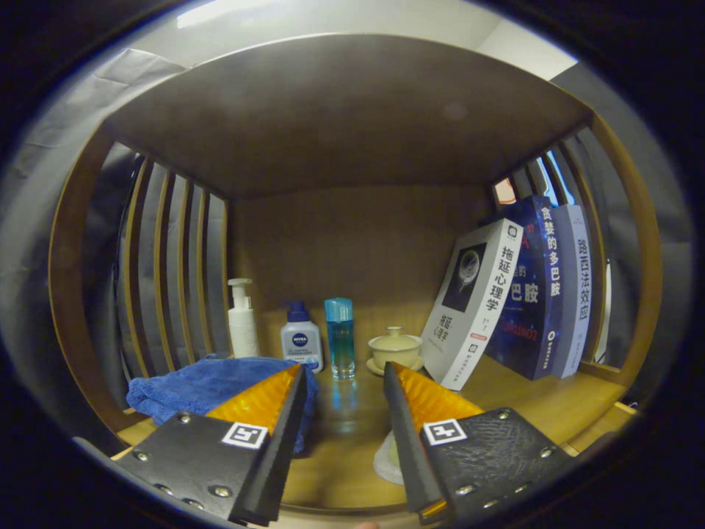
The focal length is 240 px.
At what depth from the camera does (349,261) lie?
42.9 cm

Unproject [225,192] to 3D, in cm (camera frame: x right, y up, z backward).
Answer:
(-23.3, 15.6, -38.4)

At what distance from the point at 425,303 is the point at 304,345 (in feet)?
0.756

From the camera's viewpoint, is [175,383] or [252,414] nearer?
[252,414]

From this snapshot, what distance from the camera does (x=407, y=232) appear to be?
0.432m

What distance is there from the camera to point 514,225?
0.250 metres

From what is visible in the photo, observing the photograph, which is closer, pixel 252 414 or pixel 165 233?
pixel 252 414

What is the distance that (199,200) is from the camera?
1.077 feet

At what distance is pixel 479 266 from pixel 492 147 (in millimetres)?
209

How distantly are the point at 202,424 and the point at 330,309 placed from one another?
10.76 inches

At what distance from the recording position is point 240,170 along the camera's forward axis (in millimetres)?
318

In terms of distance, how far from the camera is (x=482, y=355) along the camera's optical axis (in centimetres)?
35.4

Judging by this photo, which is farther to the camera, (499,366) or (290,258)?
(290,258)

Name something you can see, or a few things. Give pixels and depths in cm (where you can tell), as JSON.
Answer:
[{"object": "folded blue towel", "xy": [203, 386], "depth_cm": 17.7}, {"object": "wooden countertop", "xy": [341, 448], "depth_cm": 15.7}, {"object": "blue cap", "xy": [297, 314], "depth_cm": 35.2}, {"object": "wooden shelf overhead", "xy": [341, 117], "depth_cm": 22.5}, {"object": "white pump bottle", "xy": [241, 319], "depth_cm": 33.9}, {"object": "clear blue bottle", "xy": [341, 339]}]

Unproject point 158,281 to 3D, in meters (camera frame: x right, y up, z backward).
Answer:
(-0.238, -0.020, -0.224)

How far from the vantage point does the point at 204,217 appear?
337 millimetres

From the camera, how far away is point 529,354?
0.231 m

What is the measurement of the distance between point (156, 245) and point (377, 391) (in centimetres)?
36.3
